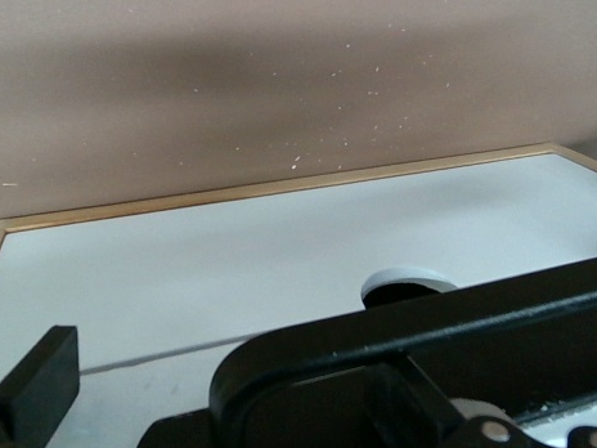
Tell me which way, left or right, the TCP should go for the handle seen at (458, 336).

right

